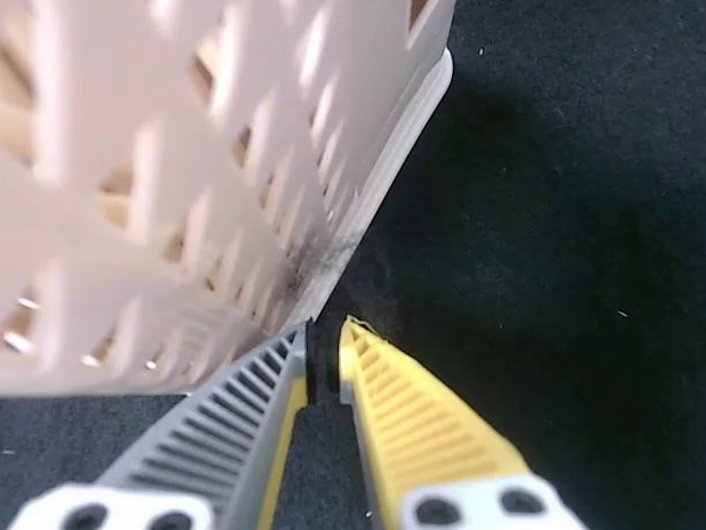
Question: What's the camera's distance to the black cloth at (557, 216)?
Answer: 6.6 in

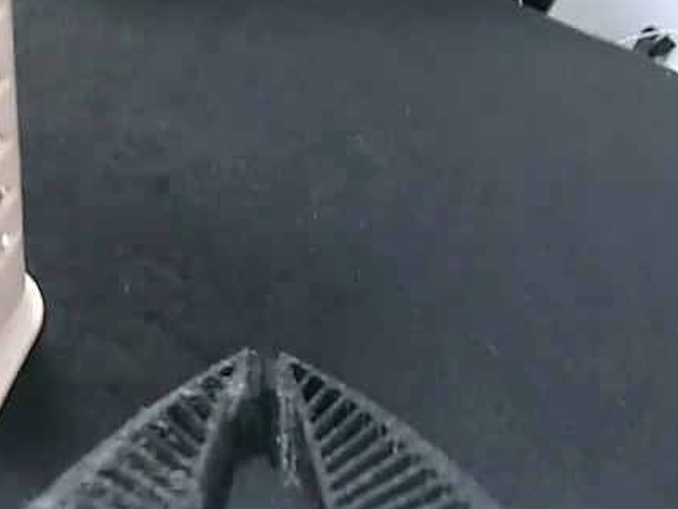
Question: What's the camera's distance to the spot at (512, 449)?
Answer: 8.9 in

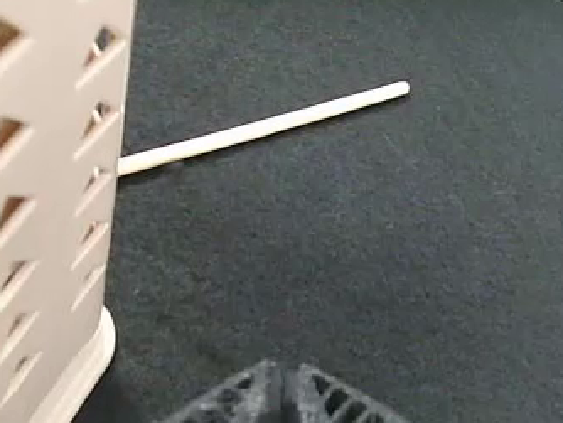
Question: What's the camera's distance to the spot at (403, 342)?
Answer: 9.2 in

